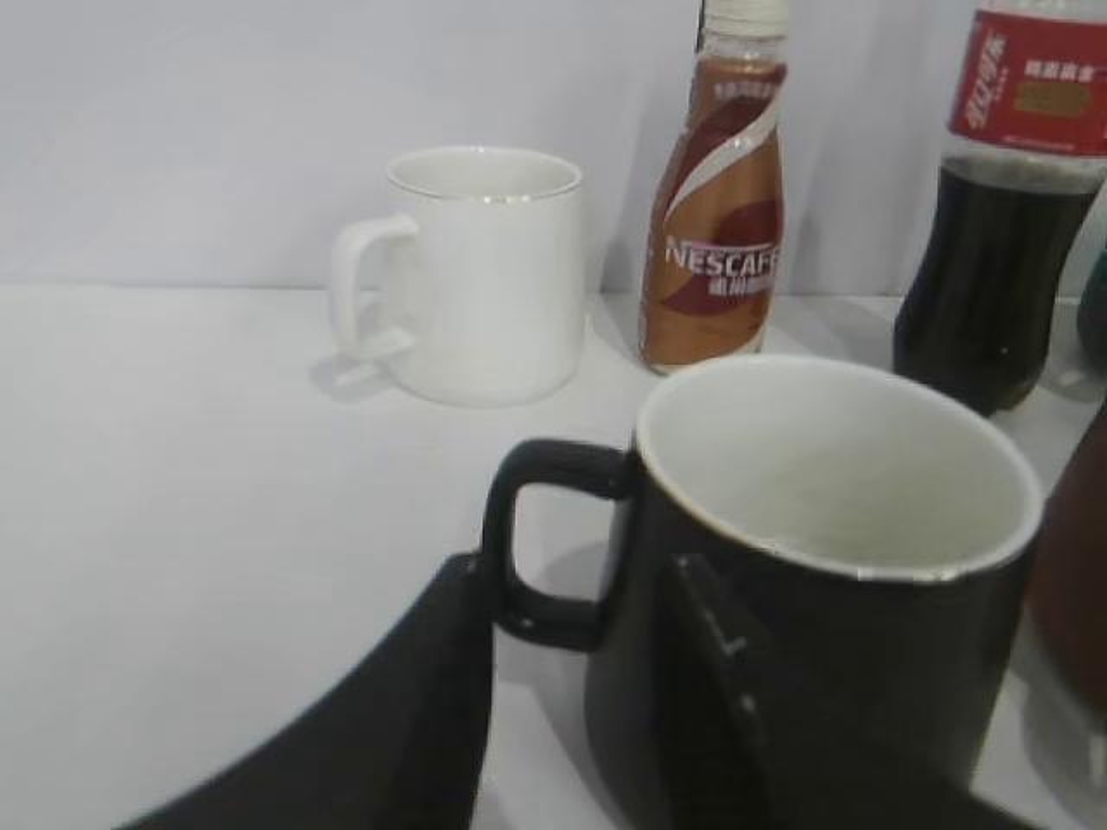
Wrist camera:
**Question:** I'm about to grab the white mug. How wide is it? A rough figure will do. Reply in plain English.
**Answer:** I'd estimate 11 centimetres.

